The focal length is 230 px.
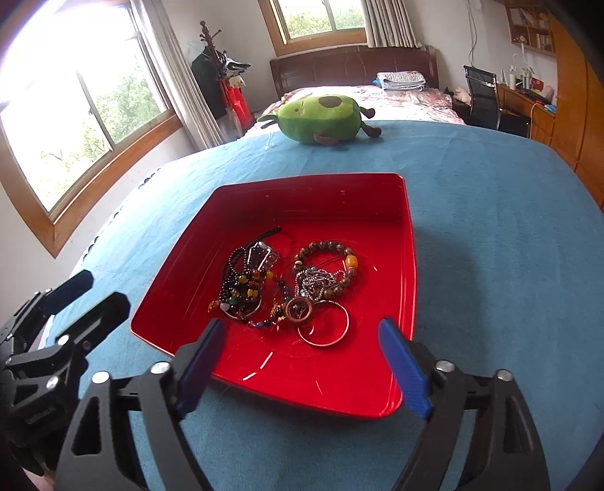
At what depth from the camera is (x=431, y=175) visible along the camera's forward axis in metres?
0.310

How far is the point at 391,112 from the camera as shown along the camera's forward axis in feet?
4.367

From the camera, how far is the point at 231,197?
1.020ft

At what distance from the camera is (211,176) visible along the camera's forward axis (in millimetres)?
503

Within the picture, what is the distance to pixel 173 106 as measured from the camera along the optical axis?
1.434 metres

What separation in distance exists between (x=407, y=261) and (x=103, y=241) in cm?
73.5

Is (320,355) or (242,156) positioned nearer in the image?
(320,355)

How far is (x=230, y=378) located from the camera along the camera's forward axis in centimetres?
19.6

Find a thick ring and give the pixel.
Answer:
[300,312]

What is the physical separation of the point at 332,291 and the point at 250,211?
6.88 inches

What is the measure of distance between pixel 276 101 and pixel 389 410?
2870 mm

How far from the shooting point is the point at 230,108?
1.862m

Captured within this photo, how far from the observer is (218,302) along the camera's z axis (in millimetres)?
243

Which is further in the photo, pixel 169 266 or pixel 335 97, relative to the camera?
pixel 335 97

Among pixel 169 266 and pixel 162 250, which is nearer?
pixel 169 266

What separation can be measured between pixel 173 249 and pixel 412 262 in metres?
0.246

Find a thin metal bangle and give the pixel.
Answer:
(324, 325)

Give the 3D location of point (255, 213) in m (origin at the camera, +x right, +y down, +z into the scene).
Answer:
(-0.068, -0.062, 0.325)

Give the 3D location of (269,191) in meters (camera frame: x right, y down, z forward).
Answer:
(-0.043, -0.085, 0.291)
